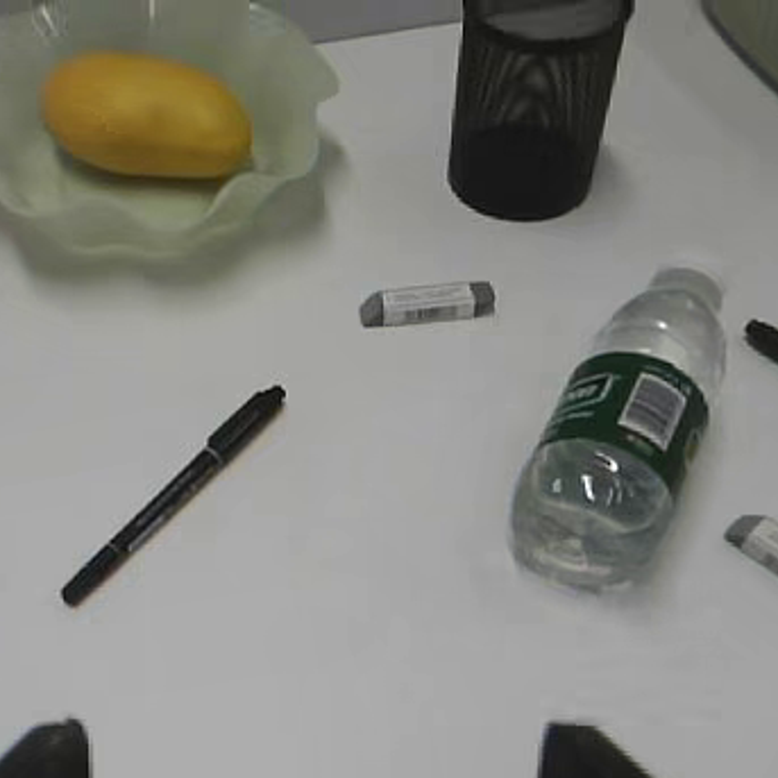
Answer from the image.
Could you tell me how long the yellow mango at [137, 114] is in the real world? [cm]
11.3 centimetres

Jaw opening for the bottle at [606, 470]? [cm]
5.5 centimetres

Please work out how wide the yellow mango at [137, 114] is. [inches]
2.4 inches

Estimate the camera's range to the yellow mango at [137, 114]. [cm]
58.3 centimetres

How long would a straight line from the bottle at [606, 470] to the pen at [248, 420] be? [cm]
16.0 centimetres

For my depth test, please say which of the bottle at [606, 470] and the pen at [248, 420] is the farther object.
the pen

